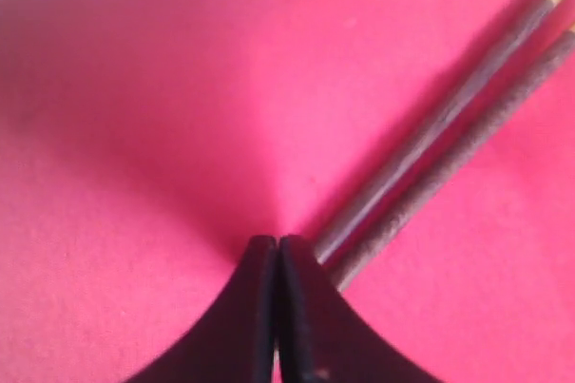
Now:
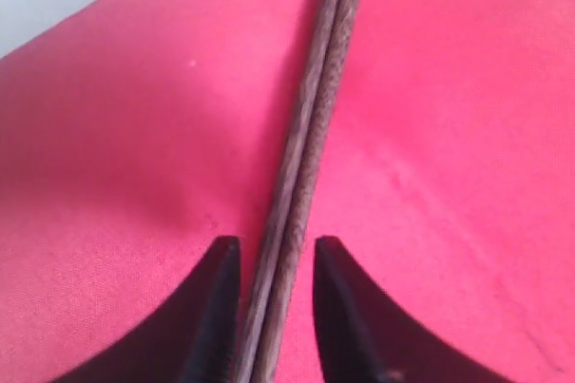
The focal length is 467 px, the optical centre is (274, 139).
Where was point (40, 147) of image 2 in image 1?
[174, 43]
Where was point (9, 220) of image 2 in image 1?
[126, 105]
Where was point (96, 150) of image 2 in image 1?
[227, 66]
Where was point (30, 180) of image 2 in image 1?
[156, 72]
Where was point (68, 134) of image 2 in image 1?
[205, 40]
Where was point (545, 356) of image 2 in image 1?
out of view
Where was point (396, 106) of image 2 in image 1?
[525, 125]
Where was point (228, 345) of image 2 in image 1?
on the gripper
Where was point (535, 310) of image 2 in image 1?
out of view
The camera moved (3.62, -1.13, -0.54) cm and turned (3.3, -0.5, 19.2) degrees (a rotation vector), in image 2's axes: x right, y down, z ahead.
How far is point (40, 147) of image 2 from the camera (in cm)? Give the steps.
In image 1: (174, 43)
Lens distortion: small
Corrected for the turn = (174, 43) rotated by (-3.3, 0.5, -19.2) degrees = (158, 107)
Shift in x = 158 - 40 = 118 px
Pixels from centre = 158 - 274 = -116 px
Depth = (focal length * move right - pixels from centre * move ahead) / shift = (467 * 3.62 - (-116) * (-0.54)) / 118 = (1690.54 - 62.64) / 118 = 1627.9 / 118 = 13.8 cm
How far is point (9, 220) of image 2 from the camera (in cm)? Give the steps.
In image 1: (126, 105)
Lens distortion: small
Corrected for the turn = (126, 105) rotated by (-3.3, 0.5, -19.2) degrees = (132, 181)
Shift in x = 132 - 9 = 123 px
Pixels from centre = 132 - 274 = -142 px
Depth = (focal length * move right - pixels from centre * move ahead) / shift = (467 * 3.62 - (-142) * (-0.54)) / 123 = (1690.54 - 76.68) / 123 = 1613.86 / 123 = 13.1 cm
